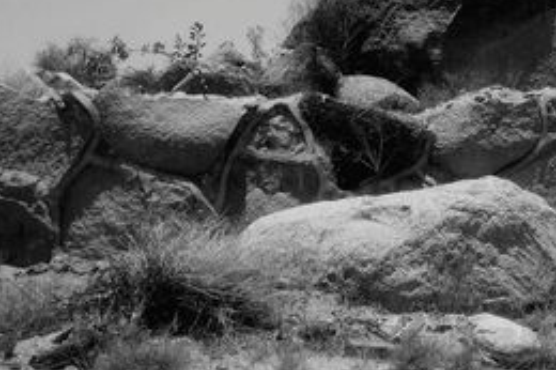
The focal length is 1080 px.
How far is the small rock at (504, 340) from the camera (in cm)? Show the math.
Edge pixels: (466, 319), (541, 346)
Physical size ≈ 36.9 cm
Size in the image = √((541 - 466)² + (346 - 319)²) = 80 px
Distance = focal length · physical size / size in the image = 1080 · 36.9 / 80 = 498.1 cm
